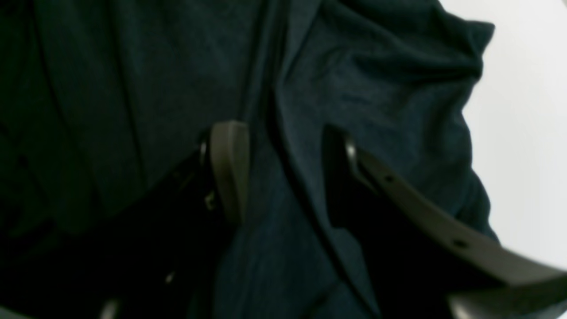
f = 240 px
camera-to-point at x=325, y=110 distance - 5.4 inches
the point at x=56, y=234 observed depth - 4.0 inches
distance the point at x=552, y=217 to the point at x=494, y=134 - 2.8 inches
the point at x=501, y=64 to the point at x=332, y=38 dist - 5.8 inches
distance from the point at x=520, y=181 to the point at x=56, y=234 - 10.7 inches
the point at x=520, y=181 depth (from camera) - 6.7 inches
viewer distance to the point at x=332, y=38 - 5.8 inches
